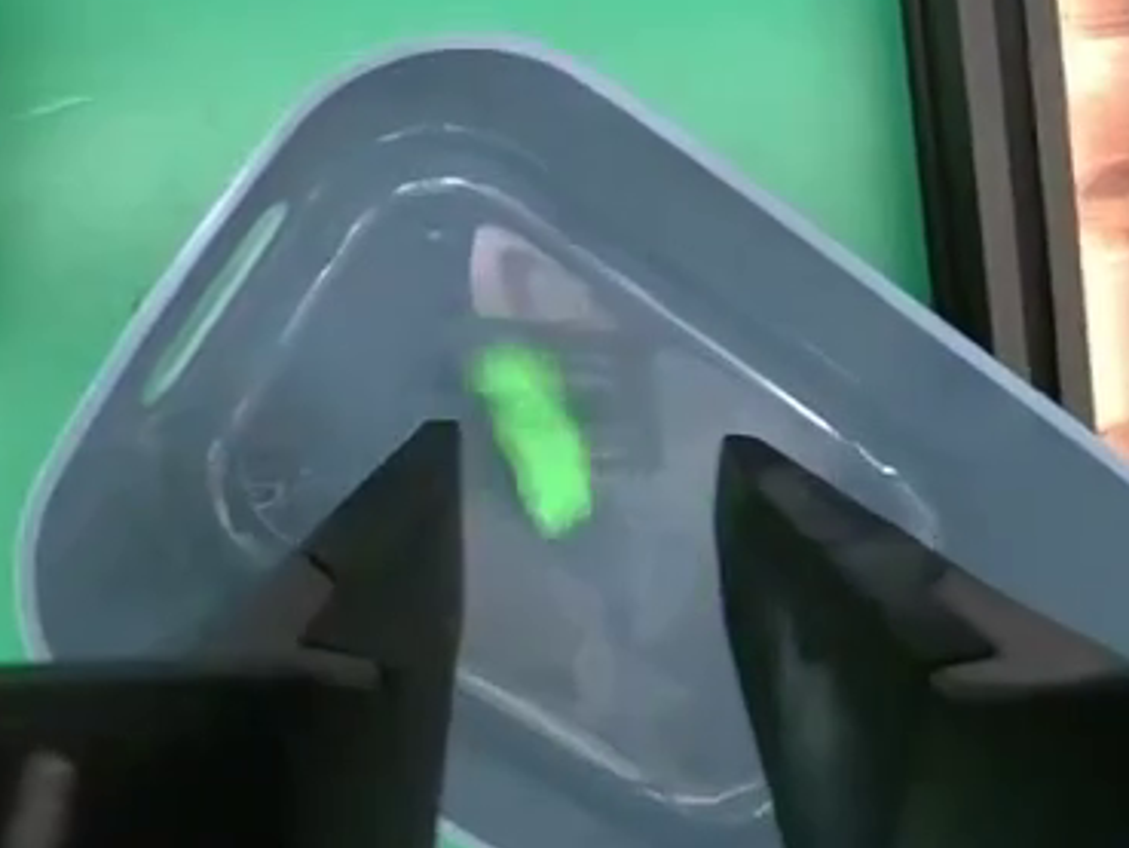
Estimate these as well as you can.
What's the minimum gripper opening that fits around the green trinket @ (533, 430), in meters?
0.015
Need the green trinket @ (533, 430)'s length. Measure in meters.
0.038
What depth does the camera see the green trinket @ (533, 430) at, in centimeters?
18.4
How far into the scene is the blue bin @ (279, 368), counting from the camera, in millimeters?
167
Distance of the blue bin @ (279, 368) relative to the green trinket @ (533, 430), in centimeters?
4.8
